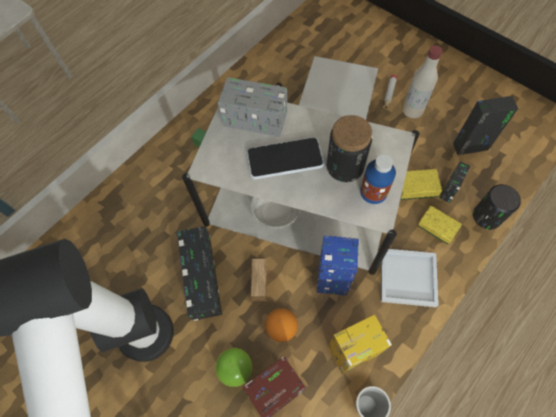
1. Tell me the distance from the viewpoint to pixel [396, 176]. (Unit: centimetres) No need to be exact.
93
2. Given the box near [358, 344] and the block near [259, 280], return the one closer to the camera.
box
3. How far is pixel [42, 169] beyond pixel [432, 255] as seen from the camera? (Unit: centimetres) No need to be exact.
124
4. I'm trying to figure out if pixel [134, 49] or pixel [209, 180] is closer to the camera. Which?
pixel [209, 180]
